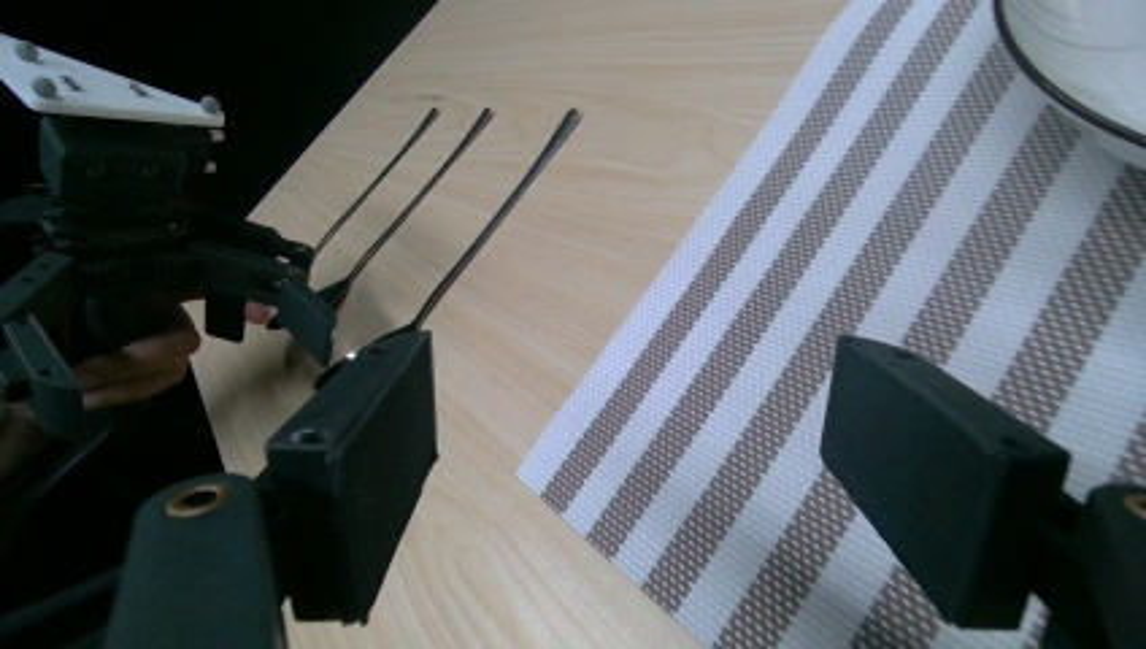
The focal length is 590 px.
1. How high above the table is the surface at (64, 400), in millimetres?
96 mm
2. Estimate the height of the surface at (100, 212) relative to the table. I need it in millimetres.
114 mm
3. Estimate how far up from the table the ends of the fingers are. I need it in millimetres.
59 mm
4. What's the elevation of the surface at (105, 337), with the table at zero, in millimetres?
80 mm
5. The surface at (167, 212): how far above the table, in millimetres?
96 mm
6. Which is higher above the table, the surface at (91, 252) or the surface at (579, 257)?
The surface at (91, 252)
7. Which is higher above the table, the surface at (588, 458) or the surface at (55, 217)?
The surface at (55, 217)
